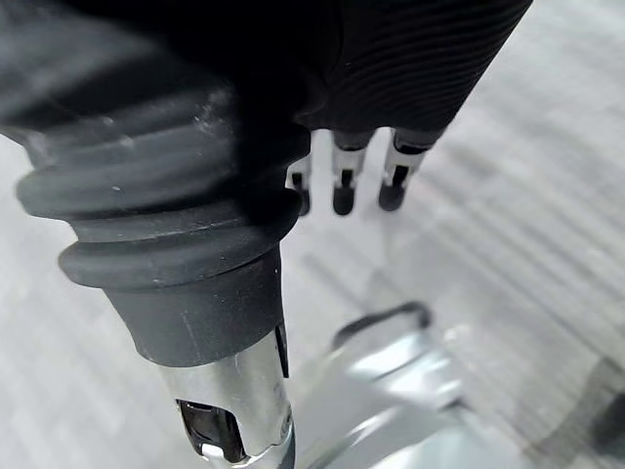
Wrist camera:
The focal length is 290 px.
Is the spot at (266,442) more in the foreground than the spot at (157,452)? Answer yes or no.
Yes.

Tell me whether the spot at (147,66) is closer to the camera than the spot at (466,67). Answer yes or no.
Yes.

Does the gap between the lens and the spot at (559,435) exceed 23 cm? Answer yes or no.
Yes.

